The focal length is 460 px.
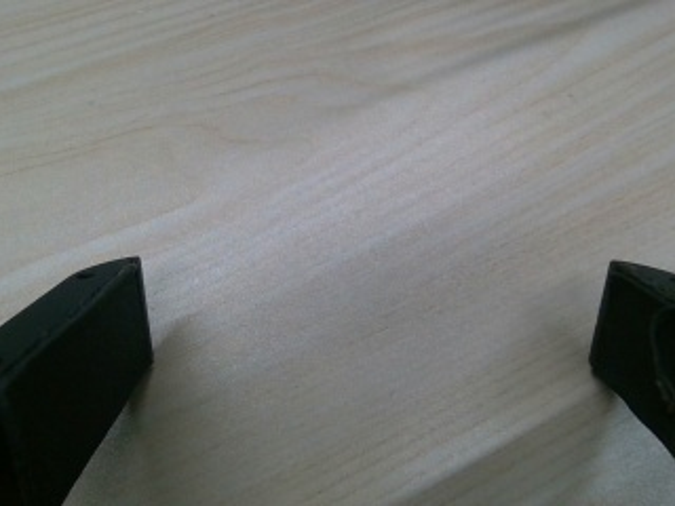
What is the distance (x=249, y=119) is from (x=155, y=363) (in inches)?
2.75

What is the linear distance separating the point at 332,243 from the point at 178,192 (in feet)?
0.14

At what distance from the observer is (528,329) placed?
102 mm

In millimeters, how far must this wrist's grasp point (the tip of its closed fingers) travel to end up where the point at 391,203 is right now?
21

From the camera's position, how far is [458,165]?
121 millimetres

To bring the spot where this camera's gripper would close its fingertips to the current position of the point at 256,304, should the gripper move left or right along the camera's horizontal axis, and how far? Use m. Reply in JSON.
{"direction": "left", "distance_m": 0.026}

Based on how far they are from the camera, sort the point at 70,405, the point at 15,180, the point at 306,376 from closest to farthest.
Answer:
the point at 70,405 → the point at 306,376 → the point at 15,180

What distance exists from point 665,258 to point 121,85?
6.01 inches

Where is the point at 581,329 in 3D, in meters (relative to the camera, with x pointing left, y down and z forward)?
(-0.054, 0.017, 0.102)

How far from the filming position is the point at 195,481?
0.289ft

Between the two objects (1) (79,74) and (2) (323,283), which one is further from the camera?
(1) (79,74)

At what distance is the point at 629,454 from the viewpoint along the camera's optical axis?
91mm

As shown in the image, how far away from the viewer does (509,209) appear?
11.6cm

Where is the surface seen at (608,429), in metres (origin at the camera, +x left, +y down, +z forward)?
(-0.055, 0.036, 0.093)

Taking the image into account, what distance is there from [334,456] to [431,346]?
31 mm

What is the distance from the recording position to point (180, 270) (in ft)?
0.35

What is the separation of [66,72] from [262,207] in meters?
0.08

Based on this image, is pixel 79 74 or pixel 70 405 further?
pixel 79 74

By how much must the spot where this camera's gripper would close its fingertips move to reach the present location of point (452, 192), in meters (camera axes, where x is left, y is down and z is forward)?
(-0.022, -0.023, 0.004)

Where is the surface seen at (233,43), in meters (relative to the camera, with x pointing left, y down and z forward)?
(0.032, -0.065, 0.141)

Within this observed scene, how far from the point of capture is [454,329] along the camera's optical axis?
102 millimetres

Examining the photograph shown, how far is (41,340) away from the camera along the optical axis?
58mm

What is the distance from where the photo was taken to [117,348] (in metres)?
0.07

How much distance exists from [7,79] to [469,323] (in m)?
0.15

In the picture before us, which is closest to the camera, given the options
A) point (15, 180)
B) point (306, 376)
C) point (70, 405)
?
point (70, 405)

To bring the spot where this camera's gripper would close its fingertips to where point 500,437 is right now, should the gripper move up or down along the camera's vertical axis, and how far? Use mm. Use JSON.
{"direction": "down", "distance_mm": 30}
